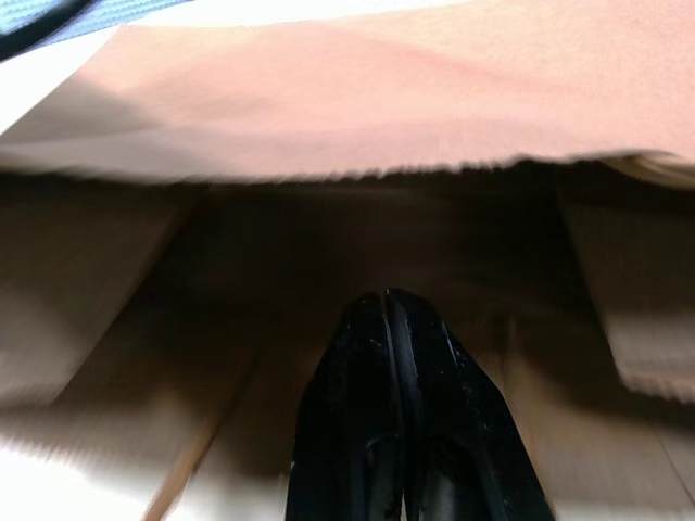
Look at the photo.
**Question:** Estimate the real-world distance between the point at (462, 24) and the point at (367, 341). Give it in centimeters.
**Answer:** 8.1 centimeters.

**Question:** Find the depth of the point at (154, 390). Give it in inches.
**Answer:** 3.5 inches.

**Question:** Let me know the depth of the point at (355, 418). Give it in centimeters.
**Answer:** 5.8 centimeters.

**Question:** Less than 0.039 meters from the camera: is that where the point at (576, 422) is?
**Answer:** No.

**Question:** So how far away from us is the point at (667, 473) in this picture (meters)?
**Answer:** 0.077 meters.

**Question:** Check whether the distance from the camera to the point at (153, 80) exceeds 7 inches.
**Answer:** No.

